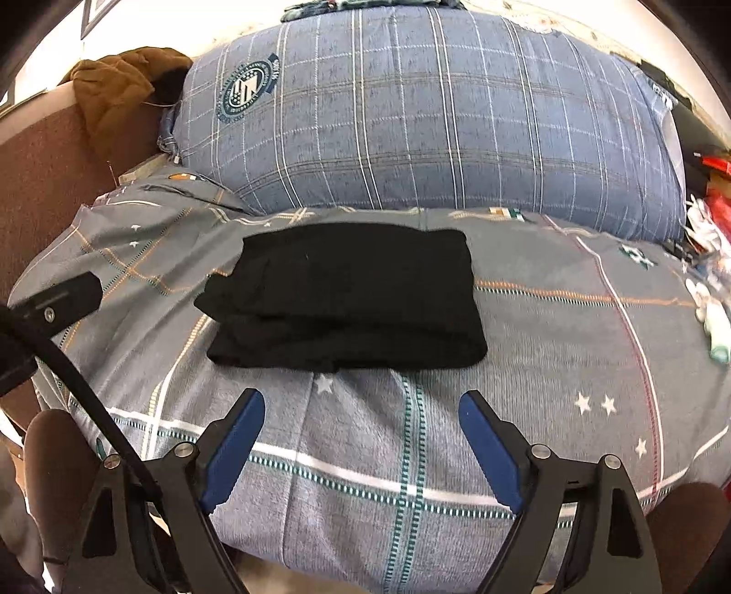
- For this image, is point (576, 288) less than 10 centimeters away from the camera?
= No
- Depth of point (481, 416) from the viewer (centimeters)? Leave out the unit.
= 9.0
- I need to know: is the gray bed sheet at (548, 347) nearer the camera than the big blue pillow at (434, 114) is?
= Yes
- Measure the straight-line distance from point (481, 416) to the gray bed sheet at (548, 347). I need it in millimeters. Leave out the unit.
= 156
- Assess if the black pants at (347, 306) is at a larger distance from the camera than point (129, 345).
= No
